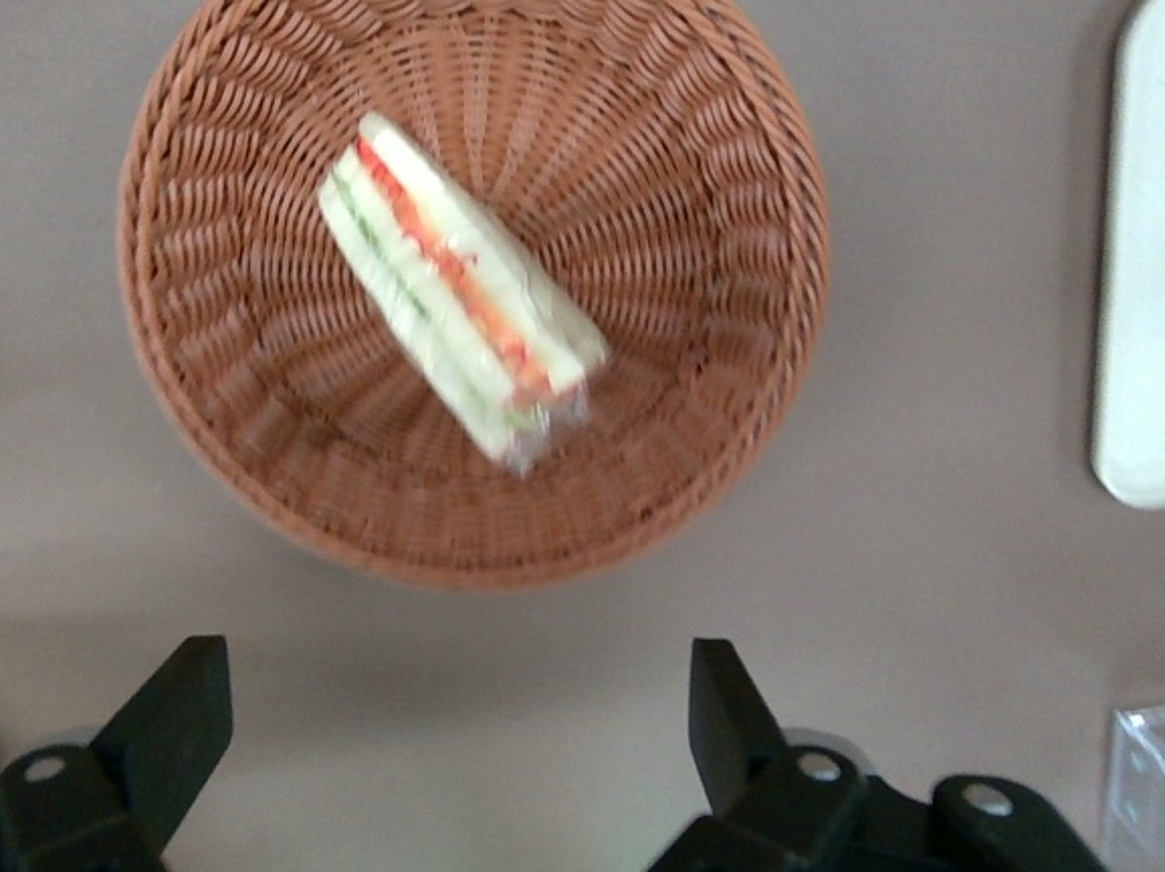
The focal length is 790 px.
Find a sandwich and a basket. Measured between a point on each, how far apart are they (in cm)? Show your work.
Sandwich: at (461, 287), depth ≈ 28.4 cm
Basket: at (721, 428), depth ≈ 35.8 cm
Offset in the image plane ≈ 12.5 cm
Depth offset = 35.8 − 28.4 = 7.4 cm
Total distance = √(offset in the image plane² + depth offset²) = √(12.5² + 7.4²) = 14.5 cm
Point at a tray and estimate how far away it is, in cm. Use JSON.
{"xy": [1129, 247], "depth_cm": 37.6}
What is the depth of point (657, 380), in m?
0.384
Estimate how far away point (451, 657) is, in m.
0.463
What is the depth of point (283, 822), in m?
0.512
